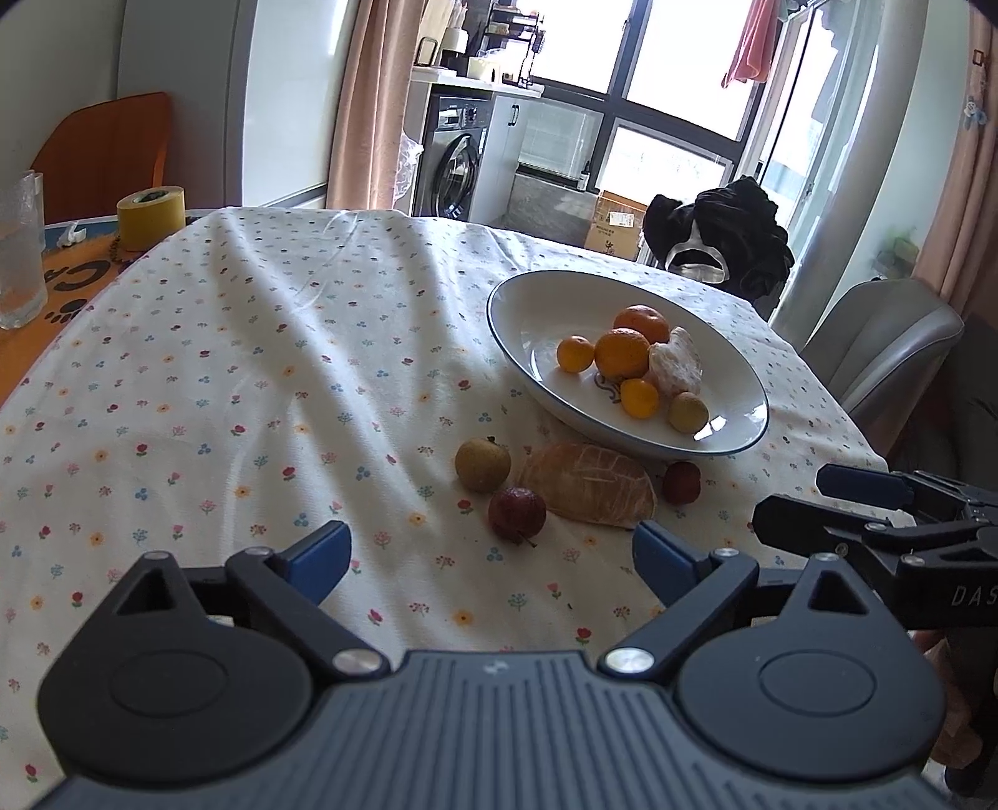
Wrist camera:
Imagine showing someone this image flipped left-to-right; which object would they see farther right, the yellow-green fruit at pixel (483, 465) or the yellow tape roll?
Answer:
the yellow tape roll
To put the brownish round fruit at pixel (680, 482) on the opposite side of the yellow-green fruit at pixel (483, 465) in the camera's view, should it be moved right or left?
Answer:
left
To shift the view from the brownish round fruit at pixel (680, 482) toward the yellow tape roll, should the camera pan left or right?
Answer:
left
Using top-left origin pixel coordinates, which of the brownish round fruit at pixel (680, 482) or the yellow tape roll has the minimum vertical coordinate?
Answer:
the yellow tape roll
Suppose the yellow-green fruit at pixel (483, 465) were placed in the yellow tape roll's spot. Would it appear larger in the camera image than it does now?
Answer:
no
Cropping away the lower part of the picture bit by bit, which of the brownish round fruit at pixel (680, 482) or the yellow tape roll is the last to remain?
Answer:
the yellow tape roll
